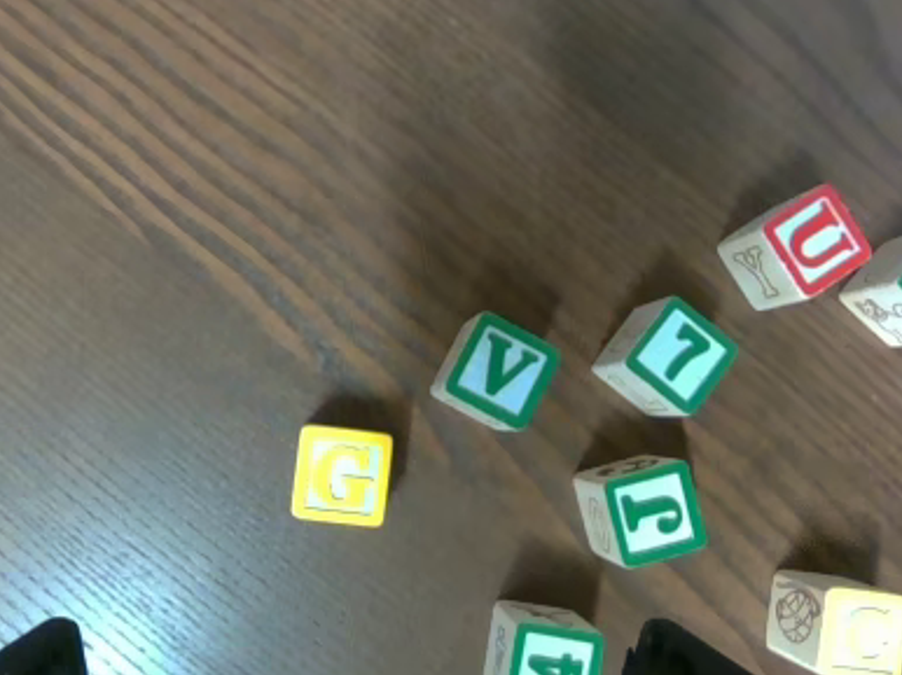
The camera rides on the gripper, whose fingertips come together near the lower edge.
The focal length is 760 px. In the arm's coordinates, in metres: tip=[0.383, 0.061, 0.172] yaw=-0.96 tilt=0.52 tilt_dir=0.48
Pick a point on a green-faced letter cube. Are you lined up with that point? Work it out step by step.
Green-faced letter cube: pixel (639, 498)
Spot straight below the gripper: (312, 525)
Gap right in the picture: about 0.107 m
Gap up in the picture: about 0.009 m
Picture right, in the arm's axes = (cos(yaw), sin(yaw)) = (cos(-0.96), sin(-0.96)) = (0.574, -0.819)
Picture up, in the arm's axes = (-sin(yaw), cos(yaw)) = (0.819, 0.574)
Move = gap right * picture right + gap up * picture up = 0.107 * (0.574, -0.819) + 0.009 * (0.819, 0.574) = (0.069, -0.082) m
Goal = tip + move = (0.383, 0.061) + (0.069, -0.082) = (0.452, -0.021) m
Distance to move = sqrt(0.069^2 + (-0.082)^2) = 0.107 m
Lined up (within 0.02 m)? 0.107 >= 0.02, so no
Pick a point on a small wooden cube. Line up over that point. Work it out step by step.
Small wooden cube: pixel (545, 648)
Spot straight below the gripper: (312, 525)
Gap right in the picture: about 0.077 m
Gap up in the picture: about -0.039 m
Picture right, in the arm's axes = (cos(yaw), sin(yaw)) = (cos(-0.96), sin(-0.96)) = (0.574, -0.819)
Picture up, in the arm's axes = (-sin(yaw), cos(yaw)) = (0.819, 0.574)
Move = gap right * picture right + gap up * picture up = 0.077 * (0.574, -0.819) + (-0.039) * (0.819, 0.574) = (0.012, -0.085) m
Goal = tip + move = (0.383, 0.061) + (0.012, -0.085) = (0.395, -0.024) m
Distance to move = sqrt(0.012^2 + (-0.085)^2) = 0.086 m
Lined up before moving (within 0.02 m)? 0.086 >= 0.02, so no
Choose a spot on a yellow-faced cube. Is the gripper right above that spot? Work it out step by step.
Yellow-faced cube: pixel (342, 465)
Spot straight below the gripper: (312, 525)
Gap right in the picture: about 0.009 m
Gap up in the picture: about 0.019 m
Picture right, in the arm's axes = (cos(yaw), sin(yaw)) = (cos(-0.96), sin(-0.96)) = (0.574, -0.819)
Picture up, in the arm's axes = (-sin(yaw), cos(yaw)) = (0.819, 0.574)
Move = gap right * picture right + gap up * picture up = 0.009 * (0.574, -0.819) + 0.019 * (0.819, 0.574) = (0.021, 0.004) m
Goal = tip + move = (0.383, 0.061) + (0.021, 0.004) = (0.404, 0.065) m
Distance to move = sqrt(0.021^2 + 0.004^2) = 0.021 m
Lined up (within 0.02 m)? 0.021 >= 0.02, so no
